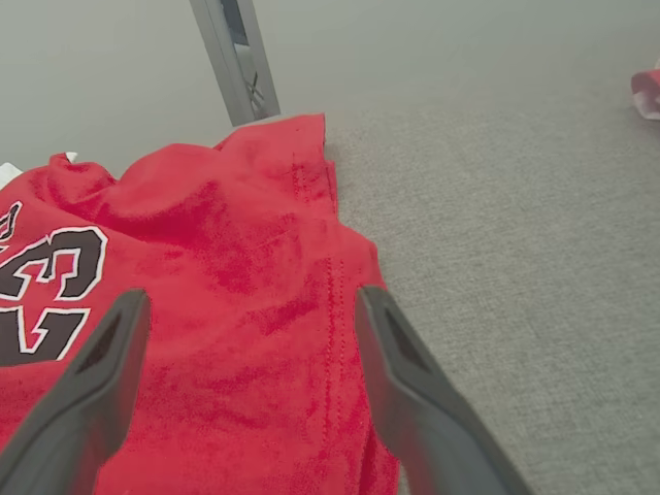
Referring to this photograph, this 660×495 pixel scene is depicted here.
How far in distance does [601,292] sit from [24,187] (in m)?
0.324

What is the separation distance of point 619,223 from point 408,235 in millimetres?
80

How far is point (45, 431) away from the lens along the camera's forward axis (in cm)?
6.5

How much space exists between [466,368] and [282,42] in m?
0.582

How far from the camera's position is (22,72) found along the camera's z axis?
0.604 meters

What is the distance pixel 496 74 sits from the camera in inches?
14.62

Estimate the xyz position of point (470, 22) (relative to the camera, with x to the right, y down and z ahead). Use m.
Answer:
(0.172, -0.281, 0.674)

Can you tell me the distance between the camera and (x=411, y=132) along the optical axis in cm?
31.8

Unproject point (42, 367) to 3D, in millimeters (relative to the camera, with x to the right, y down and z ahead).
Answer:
(-110, 47, 180)

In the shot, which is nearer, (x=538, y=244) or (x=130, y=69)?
(x=538, y=244)

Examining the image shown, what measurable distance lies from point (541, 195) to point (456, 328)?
0.291ft

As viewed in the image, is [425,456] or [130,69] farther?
[130,69]

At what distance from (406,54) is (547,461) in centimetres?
62.4

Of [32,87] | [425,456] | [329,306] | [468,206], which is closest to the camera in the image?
[425,456]

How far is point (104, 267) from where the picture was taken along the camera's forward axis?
0.235 m

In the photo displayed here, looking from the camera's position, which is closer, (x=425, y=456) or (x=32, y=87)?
(x=425, y=456)

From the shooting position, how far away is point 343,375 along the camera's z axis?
6.70 inches

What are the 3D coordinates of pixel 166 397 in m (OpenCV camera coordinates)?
(-0.057, 0.053, 0.170)

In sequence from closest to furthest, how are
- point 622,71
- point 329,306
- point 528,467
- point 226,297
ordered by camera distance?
point 528,467
point 329,306
point 226,297
point 622,71

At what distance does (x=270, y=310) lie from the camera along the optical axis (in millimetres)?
184

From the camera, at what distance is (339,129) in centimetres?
34.5

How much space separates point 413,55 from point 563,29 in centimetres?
18.6

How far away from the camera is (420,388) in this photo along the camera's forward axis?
0.265 ft
